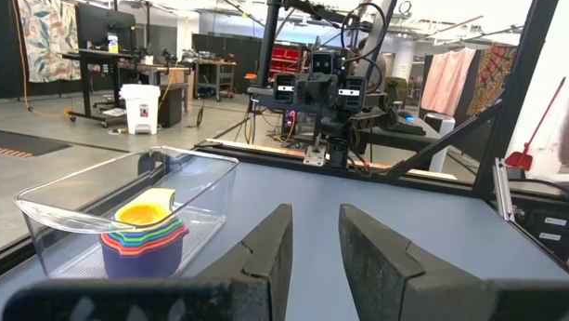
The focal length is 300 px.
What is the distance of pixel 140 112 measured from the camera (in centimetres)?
411.4

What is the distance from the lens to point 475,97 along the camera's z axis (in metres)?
4.838

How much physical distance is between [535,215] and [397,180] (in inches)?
13.70

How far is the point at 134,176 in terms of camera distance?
50.4cm

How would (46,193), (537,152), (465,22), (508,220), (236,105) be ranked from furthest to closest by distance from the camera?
1. (236,105)
2. (465,22)
3. (537,152)
4. (508,220)
5. (46,193)

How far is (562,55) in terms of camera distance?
3.393 metres

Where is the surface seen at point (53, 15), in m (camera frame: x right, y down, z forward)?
(-3.837, -2.403, 5.042)

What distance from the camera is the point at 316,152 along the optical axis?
876 millimetres

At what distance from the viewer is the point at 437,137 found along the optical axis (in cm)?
116.1

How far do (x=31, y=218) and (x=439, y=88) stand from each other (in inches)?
226.11

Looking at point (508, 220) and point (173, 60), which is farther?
point (173, 60)

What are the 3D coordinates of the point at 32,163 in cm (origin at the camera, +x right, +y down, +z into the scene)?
(-241.8, 2.7, 290.3)

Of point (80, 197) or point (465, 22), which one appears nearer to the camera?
point (80, 197)

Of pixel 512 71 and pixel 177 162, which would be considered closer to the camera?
pixel 177 162

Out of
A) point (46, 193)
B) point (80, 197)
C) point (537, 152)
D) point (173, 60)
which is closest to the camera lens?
point (46, 193)

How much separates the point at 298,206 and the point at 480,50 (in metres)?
5.478

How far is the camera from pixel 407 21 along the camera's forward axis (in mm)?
4633

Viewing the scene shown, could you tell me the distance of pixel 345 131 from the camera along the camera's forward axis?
736 millimetres

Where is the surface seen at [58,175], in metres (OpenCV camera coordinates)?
(-2.045, 0.135, 2.724)

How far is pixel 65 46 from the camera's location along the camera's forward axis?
206.32 inches

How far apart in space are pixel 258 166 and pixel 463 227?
1.616 feet

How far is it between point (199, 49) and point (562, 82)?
5.345m

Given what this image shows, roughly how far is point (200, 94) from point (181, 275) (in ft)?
19.268
